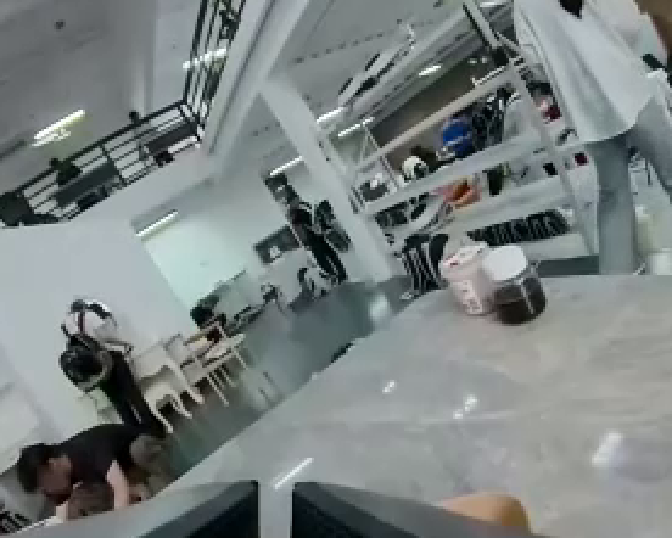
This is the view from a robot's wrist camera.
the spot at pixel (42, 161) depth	4.8 m.
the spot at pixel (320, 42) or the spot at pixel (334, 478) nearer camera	The spot at pixel (334, 478).
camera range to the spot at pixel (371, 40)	4.2 m.
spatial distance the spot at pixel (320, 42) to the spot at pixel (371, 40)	0.9 m.
